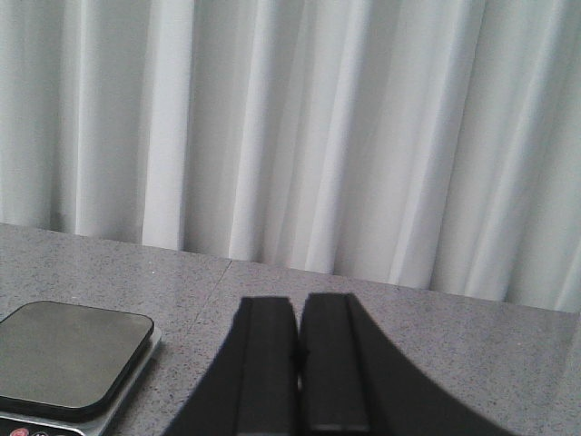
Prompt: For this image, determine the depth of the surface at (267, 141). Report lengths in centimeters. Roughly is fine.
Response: Approximately 71 cm.

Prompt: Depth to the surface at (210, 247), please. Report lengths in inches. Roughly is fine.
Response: Approximately 31 in.

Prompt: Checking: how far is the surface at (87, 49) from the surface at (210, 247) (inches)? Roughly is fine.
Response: Approximately 14 in.

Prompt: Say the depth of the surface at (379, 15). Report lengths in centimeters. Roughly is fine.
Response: Approximately 66 cm.

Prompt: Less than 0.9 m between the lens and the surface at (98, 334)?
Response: Yes.

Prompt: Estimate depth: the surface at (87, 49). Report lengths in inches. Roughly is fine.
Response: Approximately 27 in.

